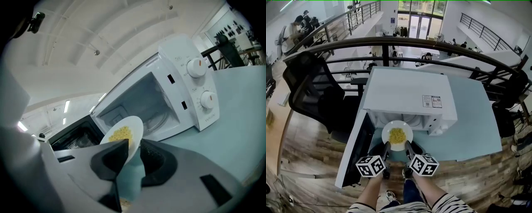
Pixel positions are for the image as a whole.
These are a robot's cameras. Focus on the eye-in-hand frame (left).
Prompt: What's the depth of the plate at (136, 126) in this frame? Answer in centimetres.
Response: About 13.3 centimetres from the camera.

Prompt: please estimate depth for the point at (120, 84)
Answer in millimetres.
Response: About 181 millimetres from the camera.

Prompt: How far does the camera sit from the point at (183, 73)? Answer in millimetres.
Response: The point at (183, 73) sits about 105 millimetres away.

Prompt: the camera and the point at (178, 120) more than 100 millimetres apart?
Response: yes

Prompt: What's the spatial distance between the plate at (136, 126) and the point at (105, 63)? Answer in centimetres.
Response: ~382.0 centimetres

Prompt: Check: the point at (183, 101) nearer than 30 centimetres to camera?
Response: yes

